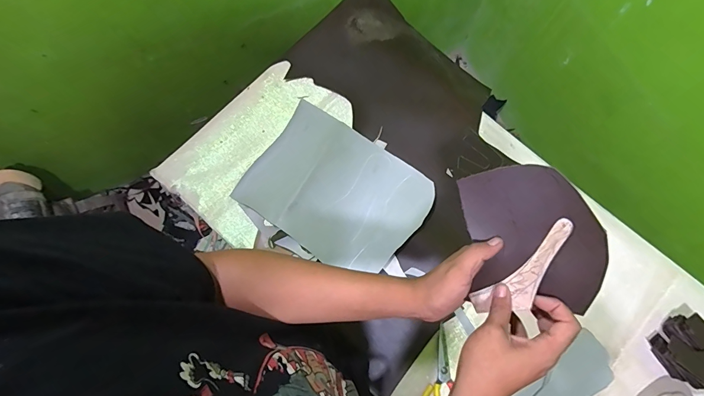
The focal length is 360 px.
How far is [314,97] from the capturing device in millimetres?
822

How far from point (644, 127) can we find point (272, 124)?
984 mm

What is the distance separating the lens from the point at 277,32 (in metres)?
1.073

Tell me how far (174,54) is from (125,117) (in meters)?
0.314

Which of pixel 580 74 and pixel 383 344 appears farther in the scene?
pixel 580 74

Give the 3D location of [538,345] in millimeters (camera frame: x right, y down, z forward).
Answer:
(188, 149, 364)

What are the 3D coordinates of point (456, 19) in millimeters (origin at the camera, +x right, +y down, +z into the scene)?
(400, -685, 1376)

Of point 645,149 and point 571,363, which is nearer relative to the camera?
point 571,363

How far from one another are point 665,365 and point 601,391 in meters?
0.136

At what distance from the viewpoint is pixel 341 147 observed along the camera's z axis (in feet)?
2.564

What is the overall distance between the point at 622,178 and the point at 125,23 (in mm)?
1459

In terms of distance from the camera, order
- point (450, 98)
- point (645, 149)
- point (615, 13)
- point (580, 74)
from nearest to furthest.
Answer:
point (450, 98) → point (615, 13) → point (645, 149) → point (580, 74)

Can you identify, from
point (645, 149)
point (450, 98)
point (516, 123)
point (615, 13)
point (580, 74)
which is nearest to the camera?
point (450, 98)

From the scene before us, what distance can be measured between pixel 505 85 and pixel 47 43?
4.767ft

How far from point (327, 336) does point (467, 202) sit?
1.029ft

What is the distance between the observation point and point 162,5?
34.65 inches

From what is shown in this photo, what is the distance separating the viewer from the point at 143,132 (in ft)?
4.070

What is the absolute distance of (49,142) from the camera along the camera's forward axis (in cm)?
112.1

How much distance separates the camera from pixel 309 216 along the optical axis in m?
0.739

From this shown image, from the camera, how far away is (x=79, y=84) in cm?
101.0

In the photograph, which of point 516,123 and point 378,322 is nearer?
point 378,322

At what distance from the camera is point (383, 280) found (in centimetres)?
42.9

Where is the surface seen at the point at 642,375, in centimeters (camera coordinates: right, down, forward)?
(54.5, 33.4, 67.5)
